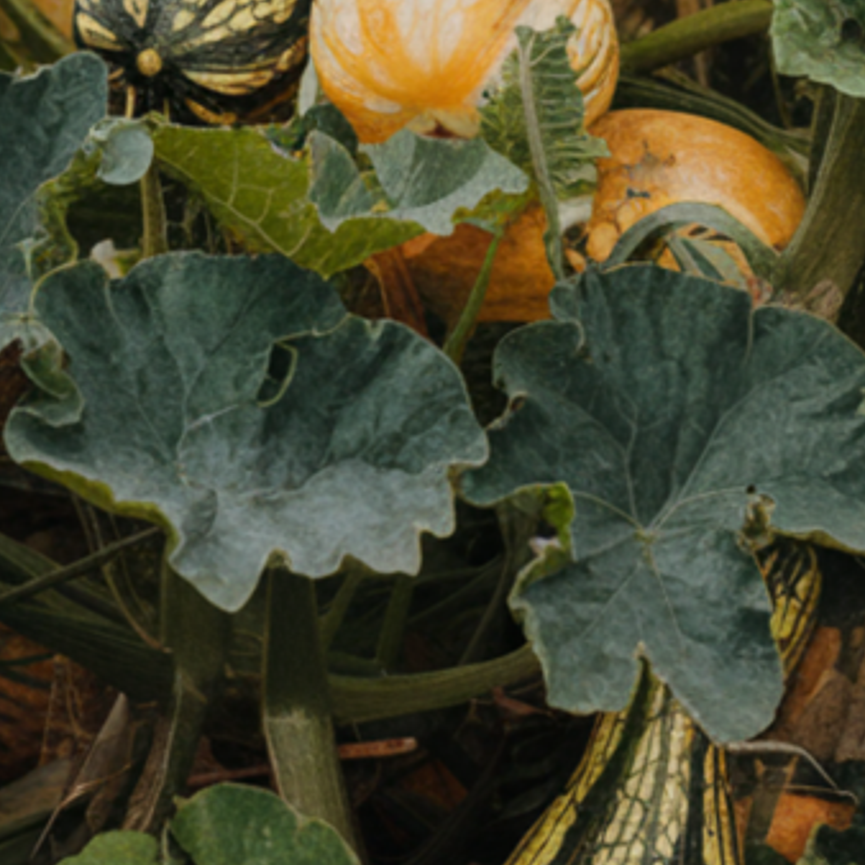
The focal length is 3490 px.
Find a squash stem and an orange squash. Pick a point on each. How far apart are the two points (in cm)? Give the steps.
Squash stem: pixel (303, 710), depth ~ 152.0 cm
Orange squash: pixel (615, 206), depth ~ 164.6 cm
Offset in the image plane ~ 25.7 cm
Depth offset = 164.6 - 152.0 = 12.6 cm
Straight-line distance = sqrt(offset in the image plane**2 + depth offset**2) = sqrt(25.7**2 + 12.6**2) = 28.6 cm
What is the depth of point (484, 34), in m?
1.57
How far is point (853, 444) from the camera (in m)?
1.44
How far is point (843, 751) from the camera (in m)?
1.63
